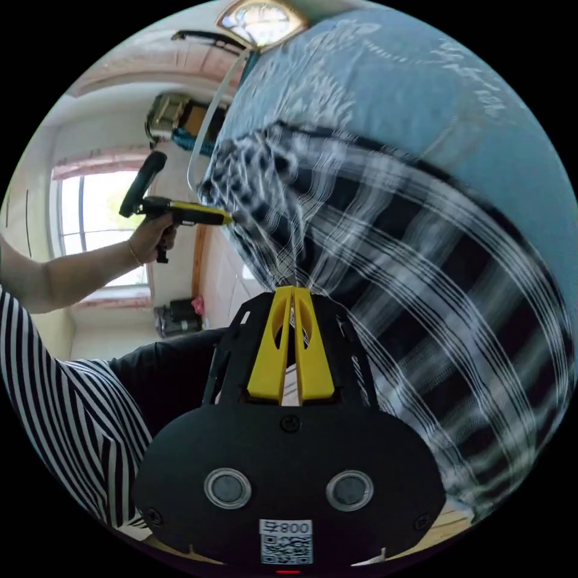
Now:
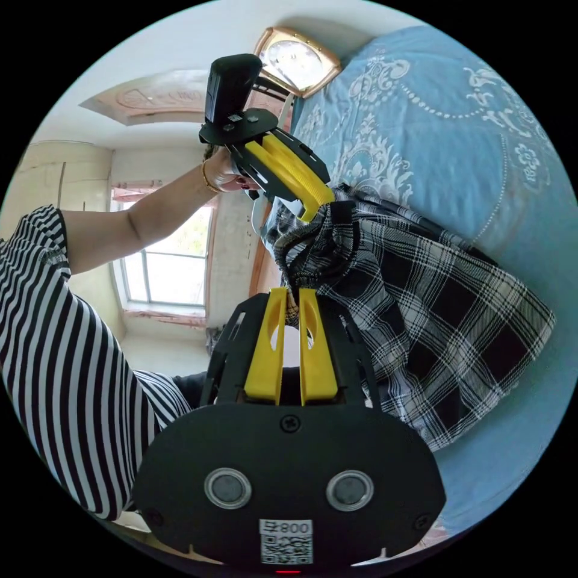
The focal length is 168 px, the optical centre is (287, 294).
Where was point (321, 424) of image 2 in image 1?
on the gripper
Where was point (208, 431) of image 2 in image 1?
on the gripper
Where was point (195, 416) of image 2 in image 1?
on the gripper
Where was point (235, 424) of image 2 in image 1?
on the gripper
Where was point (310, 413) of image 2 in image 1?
on the gripper
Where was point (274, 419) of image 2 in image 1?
on the gripper
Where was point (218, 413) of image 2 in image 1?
on the gripper
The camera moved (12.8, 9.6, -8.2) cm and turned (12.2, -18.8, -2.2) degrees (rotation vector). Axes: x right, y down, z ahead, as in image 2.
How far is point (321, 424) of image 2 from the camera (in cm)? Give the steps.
Same point in image 1: it moves with the camera, so can't triangulate
Depth ≈ 4.4 cm
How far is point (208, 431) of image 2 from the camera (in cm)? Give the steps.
Same point in image 1: it moves with the camera, so can't triangulate
Depth ≈ 4.0 cm
